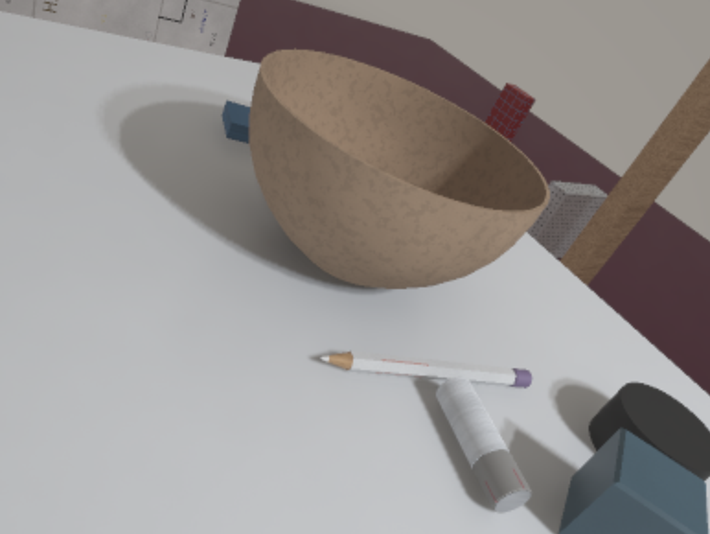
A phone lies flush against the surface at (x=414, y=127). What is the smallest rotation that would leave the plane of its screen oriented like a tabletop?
78°
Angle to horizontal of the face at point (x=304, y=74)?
85°
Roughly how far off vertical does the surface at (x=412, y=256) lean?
19°
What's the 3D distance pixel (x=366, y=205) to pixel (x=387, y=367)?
6 cm
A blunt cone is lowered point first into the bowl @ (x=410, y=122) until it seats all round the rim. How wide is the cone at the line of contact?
13 cm
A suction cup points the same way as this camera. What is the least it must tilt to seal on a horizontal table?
60°
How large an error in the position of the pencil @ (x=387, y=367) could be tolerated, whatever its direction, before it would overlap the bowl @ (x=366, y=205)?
3 cm
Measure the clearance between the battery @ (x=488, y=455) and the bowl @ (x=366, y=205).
4 cm
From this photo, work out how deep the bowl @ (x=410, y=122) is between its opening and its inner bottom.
6 cm
